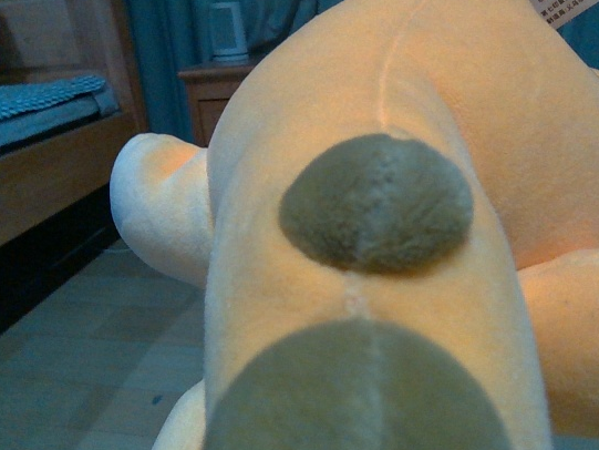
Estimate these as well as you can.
Which sits in front relative to the camera, pixel x=401, y=187 or pixel x=254, y=82?
=> pixel x=401, y=187
The plush toy located at x=398, y=236 is it farther from camera than pixel x=557, y=132?
=> nope
Tell me how far into the scene pixel x=329, y=206 sits, measured from the camera.
=> ~6.3 cm
Of pixel x=529, y=109 and pixel x=62, y=2, which lies nearer to the camera?
=> pixel x=529, y=109
what is distance of pixel x=484, y=147 to the camera
=> ~9.1 cm
Straight-line distance, pixel x=62, y=2 to the plush toy located at x=398, y=236?
=> ~143.5 cm
